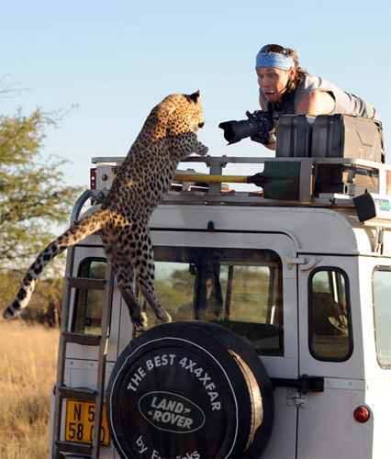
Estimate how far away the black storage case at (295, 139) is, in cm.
900.5
